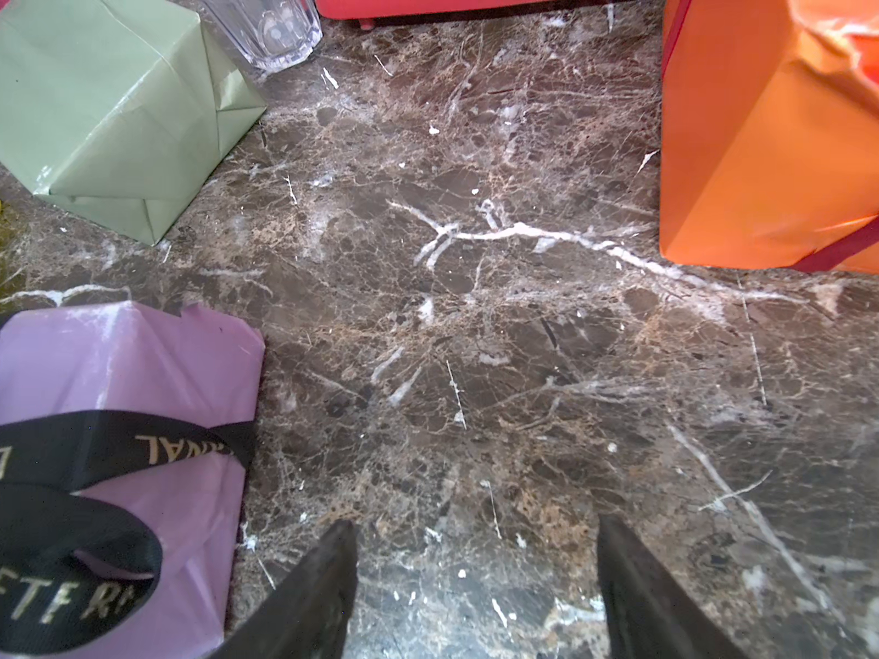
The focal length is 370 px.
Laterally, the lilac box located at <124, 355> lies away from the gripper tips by 5 in left.
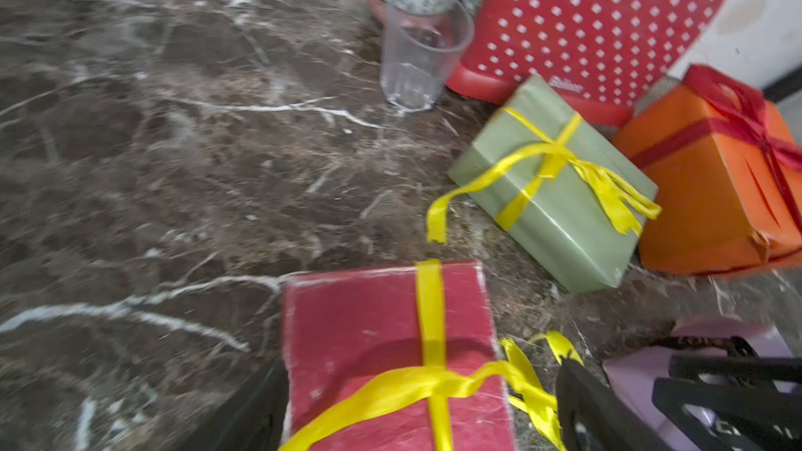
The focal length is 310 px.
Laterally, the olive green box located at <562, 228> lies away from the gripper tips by 5 in right.
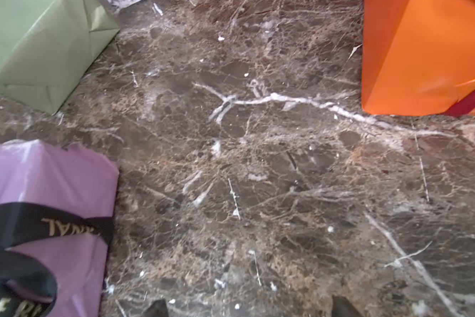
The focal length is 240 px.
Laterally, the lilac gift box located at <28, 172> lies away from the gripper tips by 5 in left.
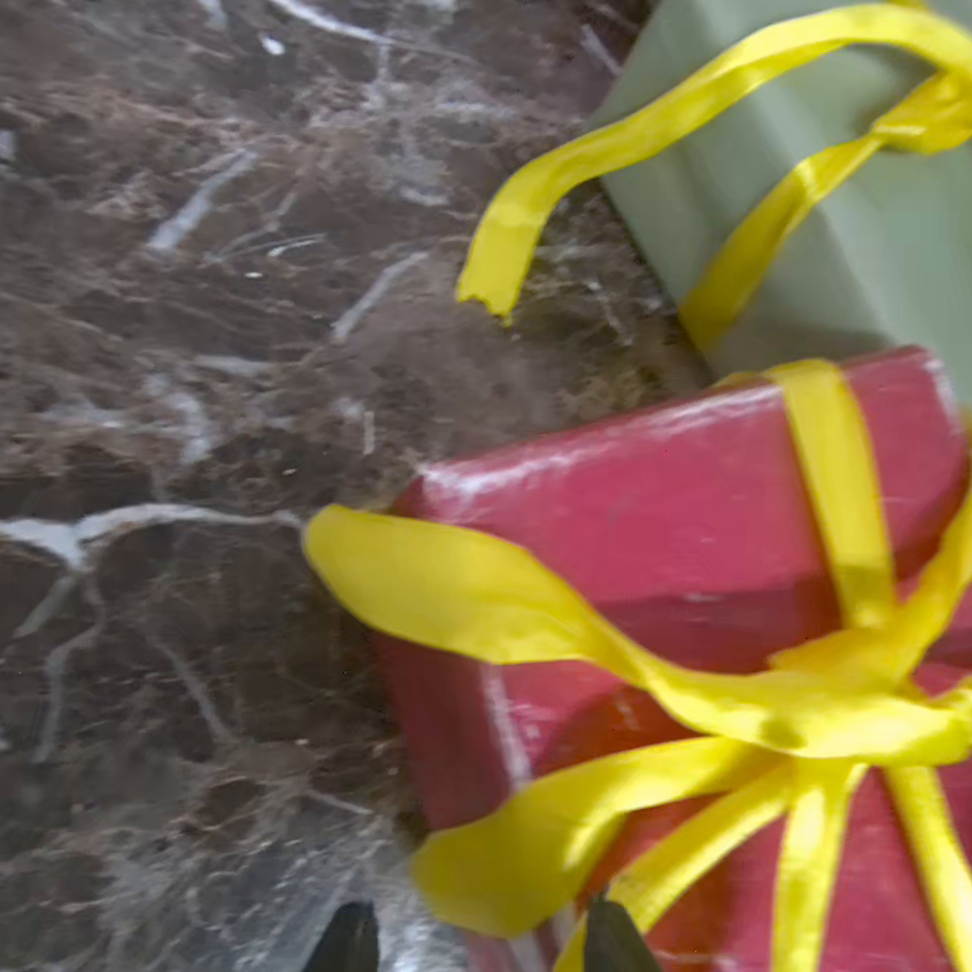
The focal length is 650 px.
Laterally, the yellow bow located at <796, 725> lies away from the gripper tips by 2 in right.
